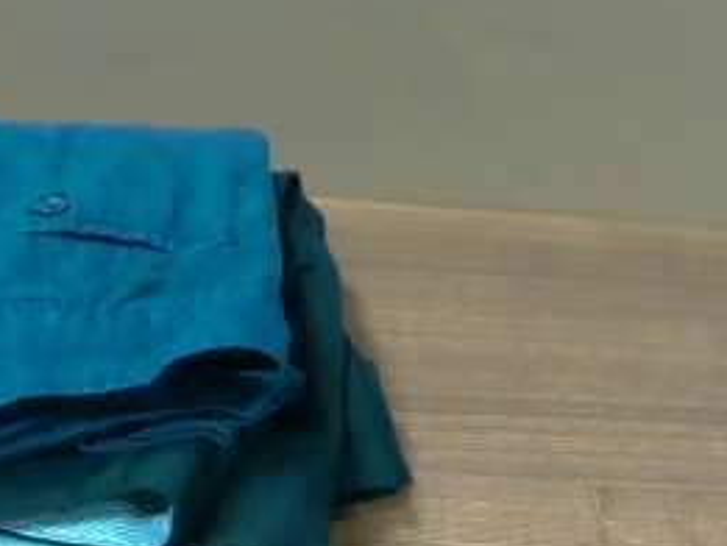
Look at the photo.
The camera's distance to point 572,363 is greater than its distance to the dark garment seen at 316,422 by 14 cm.
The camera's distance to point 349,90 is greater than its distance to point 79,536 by 34 cm.
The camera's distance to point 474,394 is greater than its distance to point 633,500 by 6 cm.
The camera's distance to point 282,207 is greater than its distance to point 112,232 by 10 cm.
